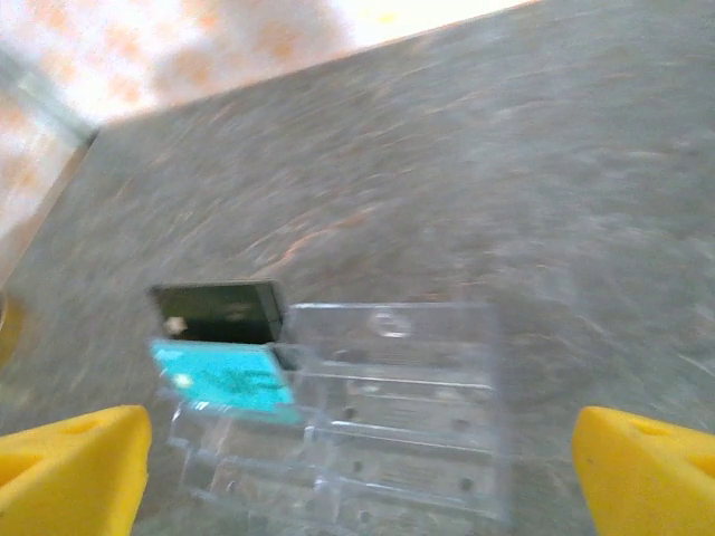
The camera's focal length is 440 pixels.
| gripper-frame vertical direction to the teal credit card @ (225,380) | down |
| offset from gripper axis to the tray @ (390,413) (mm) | 17 to the right, 133 down |
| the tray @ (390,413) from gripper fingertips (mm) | 192 |
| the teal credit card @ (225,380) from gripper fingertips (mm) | 178 |
